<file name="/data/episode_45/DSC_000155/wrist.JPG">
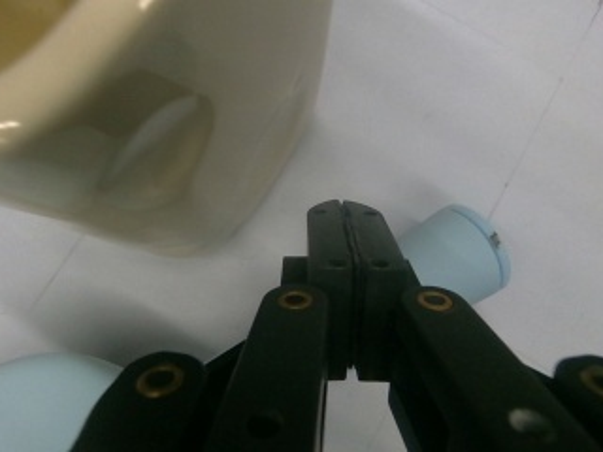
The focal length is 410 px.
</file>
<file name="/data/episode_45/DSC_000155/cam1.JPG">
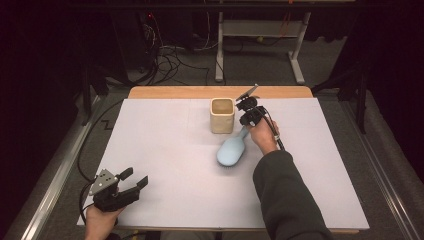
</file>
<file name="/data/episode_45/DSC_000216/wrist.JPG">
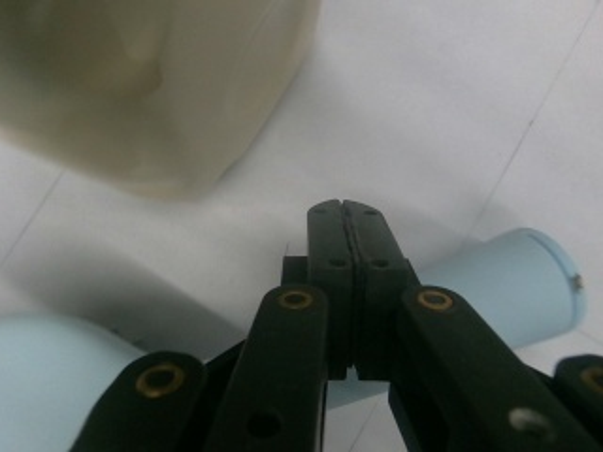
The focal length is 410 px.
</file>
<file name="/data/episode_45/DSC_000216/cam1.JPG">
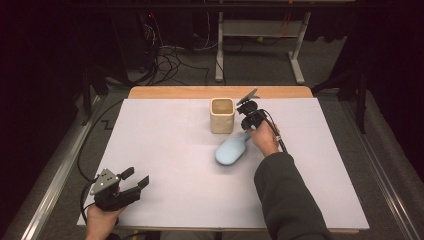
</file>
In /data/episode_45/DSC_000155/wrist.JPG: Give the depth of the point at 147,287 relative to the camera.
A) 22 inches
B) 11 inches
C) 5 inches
C) 5 inches
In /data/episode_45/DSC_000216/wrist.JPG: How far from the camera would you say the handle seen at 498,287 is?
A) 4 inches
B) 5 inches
A) 4 inches
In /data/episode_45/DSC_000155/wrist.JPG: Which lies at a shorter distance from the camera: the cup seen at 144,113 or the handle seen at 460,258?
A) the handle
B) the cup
B) the cup
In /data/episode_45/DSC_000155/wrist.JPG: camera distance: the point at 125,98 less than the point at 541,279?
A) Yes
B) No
A) Yes
